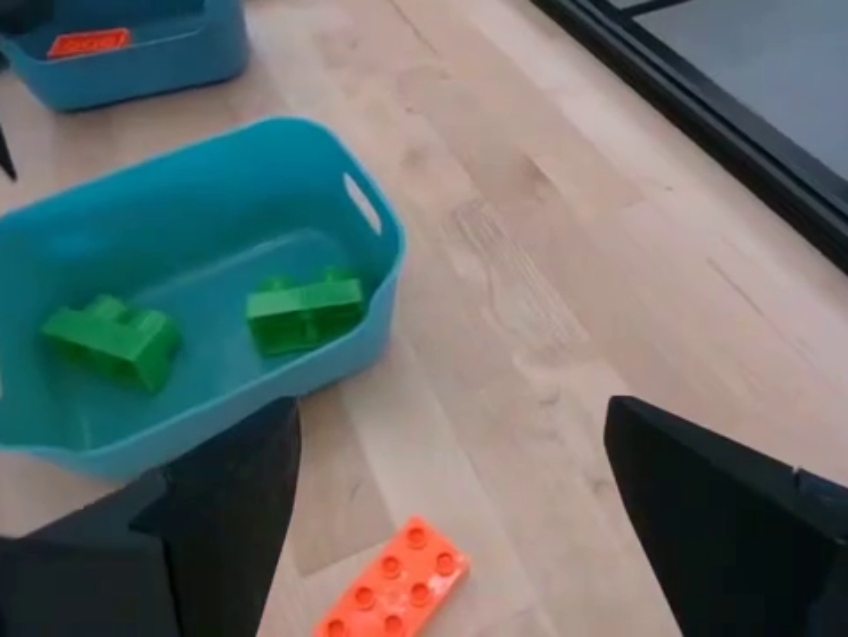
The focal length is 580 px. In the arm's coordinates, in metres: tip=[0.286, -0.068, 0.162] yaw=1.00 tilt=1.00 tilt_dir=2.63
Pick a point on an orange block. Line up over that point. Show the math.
Orange block: pixel (385, 607)
Where the gripper would land: (458, 604)
Error right in the picture ~ -0.029 m
Error up in the picture ~ -0.004 m
Picture right, in the arm's axes = (cos(yaw), sin(yaw)) = (cos(1.00), sin(1.00)) = (0.540, 0.841)
Picture up, in the arm's axes = (-sin(yaw), cos(yaw)) = (-0.841, 0.540)
Move = error right * picture right + error up * picture up = -0.029 * (0.540, 0.841) + (-0.004) * (-0.841, 0.540) = (-0.012, -0.027) m
Goal = tip + move = (0.286, -0.068) + (-0.012, -0.027) = (0.274, -0.095) m
Length of the move = sqrt((-0.012)**2 + (-0.027)**2) = 0.030 m
Lined up before the move (within 0.02 m)? 0.030 >= 0.02, so no
